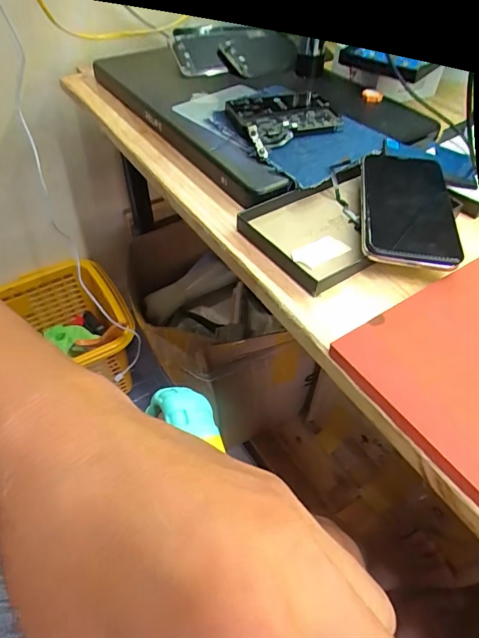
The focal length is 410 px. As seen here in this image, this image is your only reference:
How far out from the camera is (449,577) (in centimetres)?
61.9

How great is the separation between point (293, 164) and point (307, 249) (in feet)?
0.284

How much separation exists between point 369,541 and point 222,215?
62.2 cm

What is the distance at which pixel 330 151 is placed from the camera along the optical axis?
37.2cm

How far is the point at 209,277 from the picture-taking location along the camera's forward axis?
2.788 feet

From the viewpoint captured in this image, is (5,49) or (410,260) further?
(5,49)

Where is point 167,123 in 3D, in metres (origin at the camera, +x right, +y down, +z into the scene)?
(-0.074, -0.201, 0.420)

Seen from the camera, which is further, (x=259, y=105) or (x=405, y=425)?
(x=259, y=105)

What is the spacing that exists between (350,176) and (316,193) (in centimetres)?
4.2

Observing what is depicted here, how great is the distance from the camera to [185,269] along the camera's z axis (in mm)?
883

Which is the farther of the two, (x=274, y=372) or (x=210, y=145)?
(x=274, y=372)

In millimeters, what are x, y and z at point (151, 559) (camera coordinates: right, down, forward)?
(-20, 53, 91)

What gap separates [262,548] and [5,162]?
71.4cm

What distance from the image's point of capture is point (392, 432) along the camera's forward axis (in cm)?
23.4

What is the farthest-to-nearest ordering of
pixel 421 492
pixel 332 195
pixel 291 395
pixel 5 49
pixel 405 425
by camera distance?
pixel 291 395 → pixel 421 492 → pixel 5 49 → pixel 332 195 → pixel 405 425

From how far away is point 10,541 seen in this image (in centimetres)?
10.7

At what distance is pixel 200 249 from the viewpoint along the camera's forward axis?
2.746 ft

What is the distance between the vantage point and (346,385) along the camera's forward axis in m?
0.253

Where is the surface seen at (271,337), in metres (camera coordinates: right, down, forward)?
(0.052, 0.030, 0.658)

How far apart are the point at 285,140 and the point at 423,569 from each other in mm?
662

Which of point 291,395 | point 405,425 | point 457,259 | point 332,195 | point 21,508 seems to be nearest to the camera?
point 21,508

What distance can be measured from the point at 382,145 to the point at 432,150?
0.069m

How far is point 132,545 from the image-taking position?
94 mm
